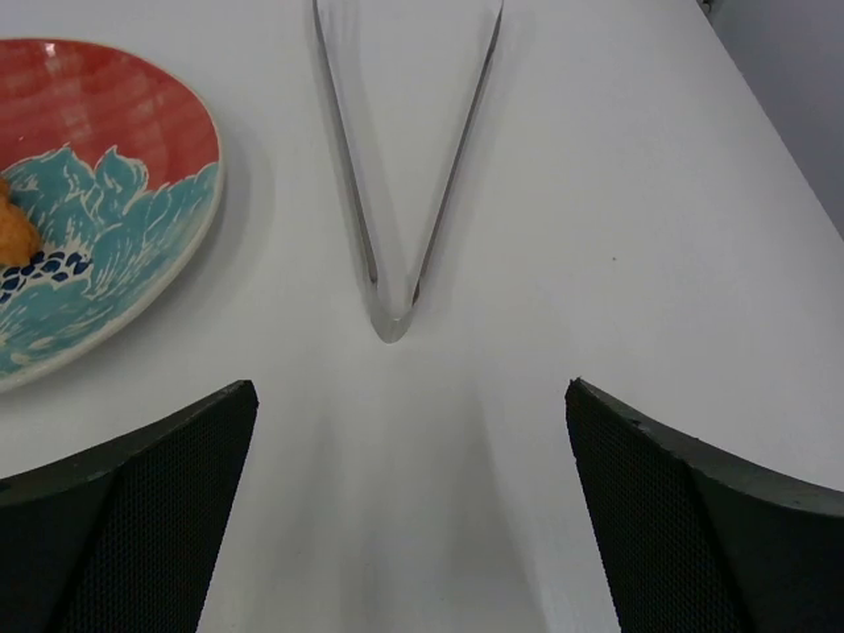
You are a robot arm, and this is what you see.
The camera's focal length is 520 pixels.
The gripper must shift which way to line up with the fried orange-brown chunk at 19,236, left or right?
Left for the fried orange-brown chunk at 19,236.
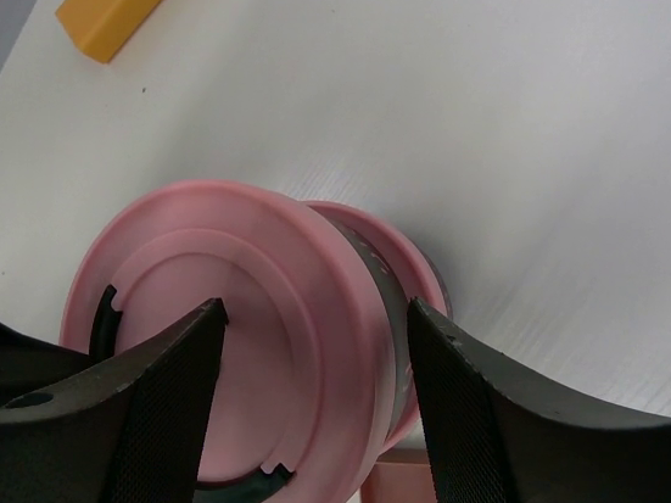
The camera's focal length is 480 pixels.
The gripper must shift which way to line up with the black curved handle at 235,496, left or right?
Left for the black curved handle at 235,496.
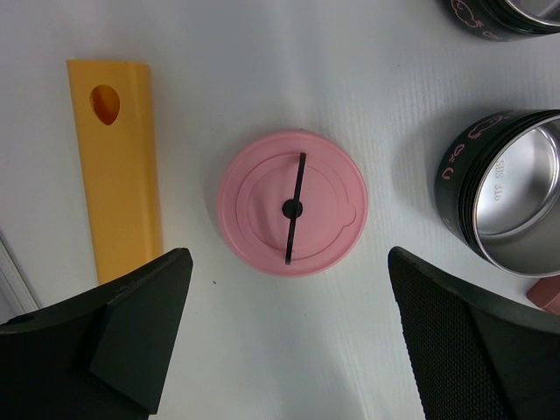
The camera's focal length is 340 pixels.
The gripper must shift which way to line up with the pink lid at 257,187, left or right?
Left for the pink lid at 257,187.
